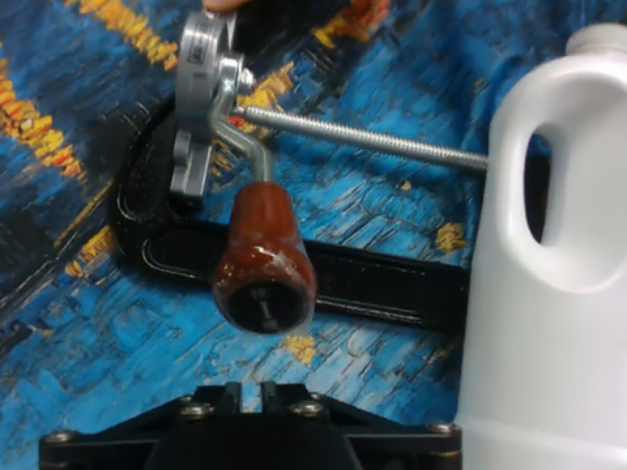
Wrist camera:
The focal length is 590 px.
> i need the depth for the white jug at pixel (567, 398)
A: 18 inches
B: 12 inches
B
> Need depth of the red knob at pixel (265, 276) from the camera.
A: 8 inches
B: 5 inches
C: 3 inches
A
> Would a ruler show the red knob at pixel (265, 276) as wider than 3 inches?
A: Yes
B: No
B
